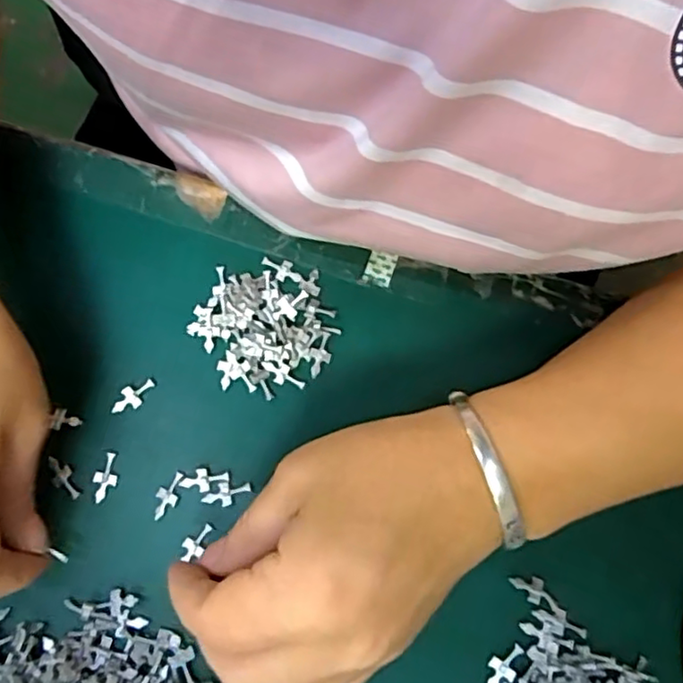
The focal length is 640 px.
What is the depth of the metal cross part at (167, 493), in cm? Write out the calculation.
Opposite edges: (180, 472), (156, 521)
Physical size ~ 2.4 cm
Apparent size = sqrt((180 - 156)**2 + (521 - 472)**2) = 55 px
Depth = focal length * physical size / apparent size = 640 * 2.4 / 55 = 27.9 cm
